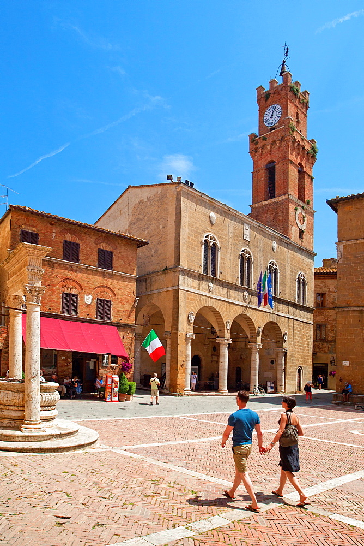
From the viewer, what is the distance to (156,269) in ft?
95.3

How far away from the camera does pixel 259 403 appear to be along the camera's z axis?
2492 cm

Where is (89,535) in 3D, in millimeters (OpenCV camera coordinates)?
(-1048, 2977, 5195)

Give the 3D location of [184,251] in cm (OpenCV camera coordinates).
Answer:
(15, -130, 2767)

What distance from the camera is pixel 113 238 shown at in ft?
85.1

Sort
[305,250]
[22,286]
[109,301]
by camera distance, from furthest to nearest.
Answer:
[305,250]
[109,301]
[22,286]

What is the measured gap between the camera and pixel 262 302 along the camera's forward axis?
33.8 meters

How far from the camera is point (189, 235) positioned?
1114 inches

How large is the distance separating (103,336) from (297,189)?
25.5 metres

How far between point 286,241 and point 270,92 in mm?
15872

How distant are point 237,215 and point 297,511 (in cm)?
2680

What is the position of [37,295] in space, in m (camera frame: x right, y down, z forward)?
(-3.38, 0.53, 10.69)

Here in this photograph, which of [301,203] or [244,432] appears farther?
[301,203]

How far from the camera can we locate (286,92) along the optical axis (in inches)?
1665

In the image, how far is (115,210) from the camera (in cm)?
3566

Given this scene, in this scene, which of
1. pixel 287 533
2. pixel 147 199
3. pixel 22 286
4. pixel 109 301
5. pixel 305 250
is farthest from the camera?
pixel 305 250

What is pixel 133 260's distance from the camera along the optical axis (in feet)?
88.0

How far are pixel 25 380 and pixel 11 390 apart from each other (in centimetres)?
48

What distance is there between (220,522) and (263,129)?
139 ft

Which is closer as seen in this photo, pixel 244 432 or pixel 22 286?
pixel 244 432

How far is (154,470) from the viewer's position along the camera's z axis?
27.3 feet

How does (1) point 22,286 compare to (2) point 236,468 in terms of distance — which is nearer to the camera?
(2) point 236,468

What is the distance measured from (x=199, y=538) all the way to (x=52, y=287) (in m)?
18.9
